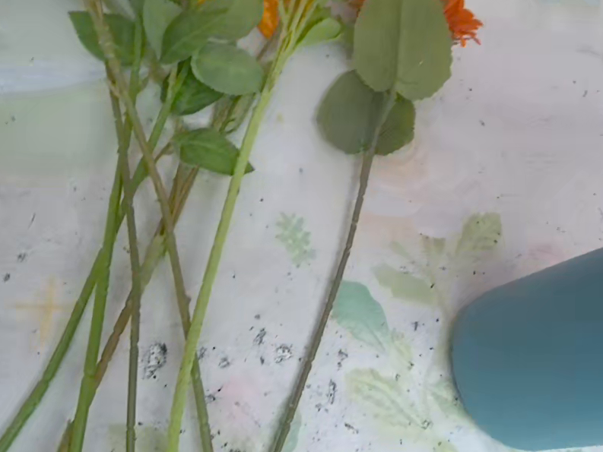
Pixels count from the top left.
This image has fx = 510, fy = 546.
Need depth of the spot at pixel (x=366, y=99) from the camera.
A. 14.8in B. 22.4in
A
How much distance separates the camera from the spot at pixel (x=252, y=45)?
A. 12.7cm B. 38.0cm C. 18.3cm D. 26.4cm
B
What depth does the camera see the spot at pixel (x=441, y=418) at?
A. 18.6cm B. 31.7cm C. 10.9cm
B
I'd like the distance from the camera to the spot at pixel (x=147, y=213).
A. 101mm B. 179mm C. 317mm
C
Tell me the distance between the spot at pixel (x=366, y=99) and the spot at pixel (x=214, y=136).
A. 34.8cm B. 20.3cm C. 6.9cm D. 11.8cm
D
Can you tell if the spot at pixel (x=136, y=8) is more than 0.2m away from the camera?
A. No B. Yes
B
